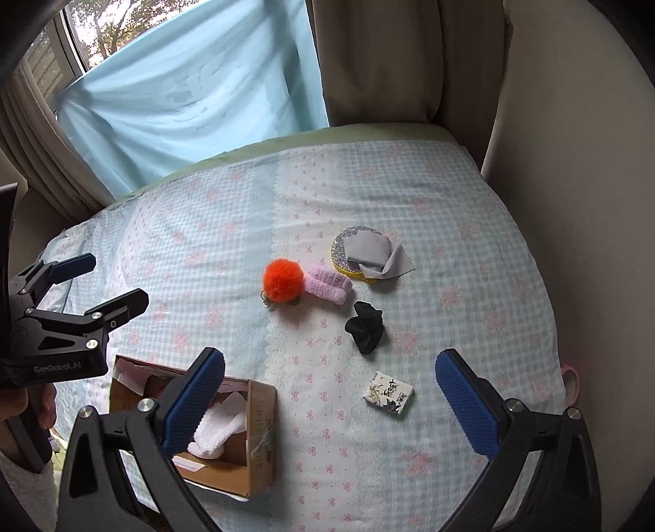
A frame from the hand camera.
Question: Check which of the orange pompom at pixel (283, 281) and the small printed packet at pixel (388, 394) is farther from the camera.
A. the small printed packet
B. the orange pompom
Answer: B

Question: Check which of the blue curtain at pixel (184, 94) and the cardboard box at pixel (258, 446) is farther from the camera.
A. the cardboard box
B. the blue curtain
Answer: B

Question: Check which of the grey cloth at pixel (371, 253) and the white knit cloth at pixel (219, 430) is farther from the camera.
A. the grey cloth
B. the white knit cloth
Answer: A

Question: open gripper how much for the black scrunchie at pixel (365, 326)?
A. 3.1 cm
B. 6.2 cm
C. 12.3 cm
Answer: B

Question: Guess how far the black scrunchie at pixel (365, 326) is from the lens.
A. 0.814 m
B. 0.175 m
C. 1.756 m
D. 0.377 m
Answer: D

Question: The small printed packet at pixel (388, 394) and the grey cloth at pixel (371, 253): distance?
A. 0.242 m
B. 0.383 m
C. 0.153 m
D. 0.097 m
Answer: A

